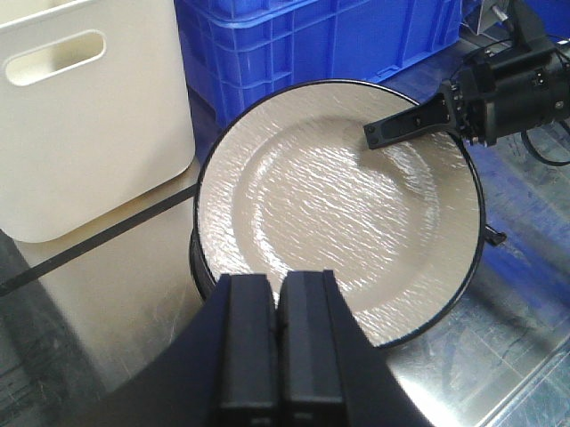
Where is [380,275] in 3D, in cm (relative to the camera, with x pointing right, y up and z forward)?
(8.4, -6.3, 34.5)

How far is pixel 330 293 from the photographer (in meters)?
0.103

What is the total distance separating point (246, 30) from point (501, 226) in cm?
32.9

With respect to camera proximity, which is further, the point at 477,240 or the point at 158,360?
the point at 477,240

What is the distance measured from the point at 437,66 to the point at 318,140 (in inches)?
14.97

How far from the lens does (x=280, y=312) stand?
0.098 meters

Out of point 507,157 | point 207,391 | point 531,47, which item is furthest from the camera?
point 507,157

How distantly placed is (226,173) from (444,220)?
0.180 metres

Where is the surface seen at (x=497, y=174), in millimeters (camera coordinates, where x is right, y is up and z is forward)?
(256, 24, 505)

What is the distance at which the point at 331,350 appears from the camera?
84mm

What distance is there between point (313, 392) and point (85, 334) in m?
0.380

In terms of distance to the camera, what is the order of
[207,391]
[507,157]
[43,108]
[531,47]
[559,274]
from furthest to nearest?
1. [507,157]
2. [559,274]
3. [43,108]
4. [531,47]
5. [207,391]

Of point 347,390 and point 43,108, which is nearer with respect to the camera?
point 347,390

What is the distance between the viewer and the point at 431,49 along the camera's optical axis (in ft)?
2.169

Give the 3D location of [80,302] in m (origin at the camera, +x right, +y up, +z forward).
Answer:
(-0.183, -0.102, 0.418)

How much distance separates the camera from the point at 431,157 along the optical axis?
365 millimetres

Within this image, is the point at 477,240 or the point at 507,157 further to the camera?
the point at 507,157

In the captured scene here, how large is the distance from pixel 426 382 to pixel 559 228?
0.229 metres

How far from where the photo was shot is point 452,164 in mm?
356

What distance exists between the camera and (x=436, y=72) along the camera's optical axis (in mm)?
650

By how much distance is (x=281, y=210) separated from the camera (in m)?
0.362

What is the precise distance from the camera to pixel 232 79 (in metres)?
0.485

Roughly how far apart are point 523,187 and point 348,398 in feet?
1.639
